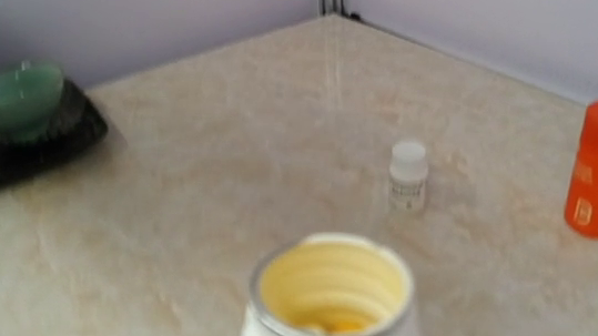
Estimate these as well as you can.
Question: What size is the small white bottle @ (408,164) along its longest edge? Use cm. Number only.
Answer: 6.1

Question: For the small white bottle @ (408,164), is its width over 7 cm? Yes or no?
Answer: no

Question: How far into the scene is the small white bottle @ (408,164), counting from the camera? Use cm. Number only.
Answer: 46.3

